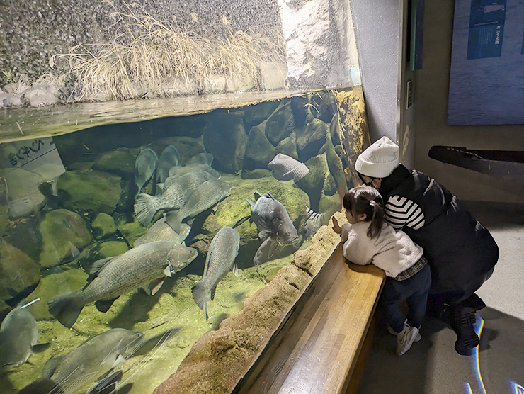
1. How wide does the hand have to open to take the black shoe located at (x=464, y=329)?
(A) 0.09 m
(B) 0.05 m
(A)
2. Estimate depth: the white sneaker located at (x=406, y=339).
(A) 10.93 m
(B) 3.10 m
(C) 1.65 m
(D) 5.82 m
(C)
